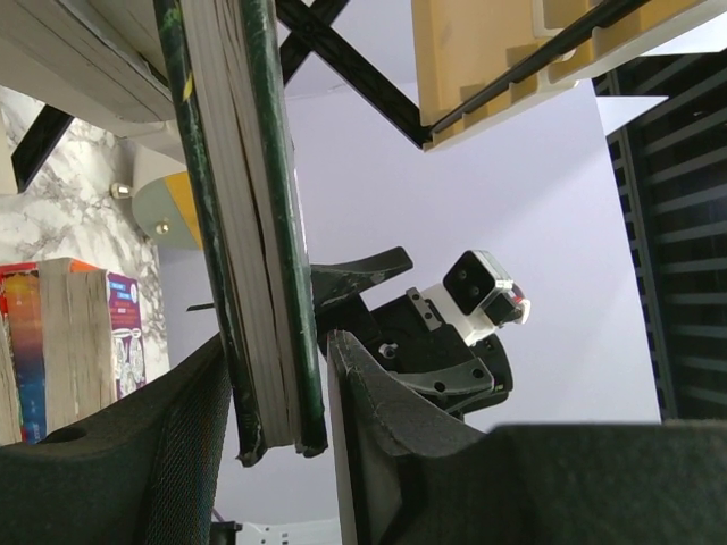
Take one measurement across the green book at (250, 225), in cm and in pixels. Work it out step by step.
Actual size ≈ 2.0 cm
Edges: (202, 232), (300, 218)
Size in the image = √((300 - 202)² + (232 - 218)²) = 99 px
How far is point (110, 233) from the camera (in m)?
0.754
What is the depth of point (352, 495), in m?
0.092
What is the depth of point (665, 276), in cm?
244.1
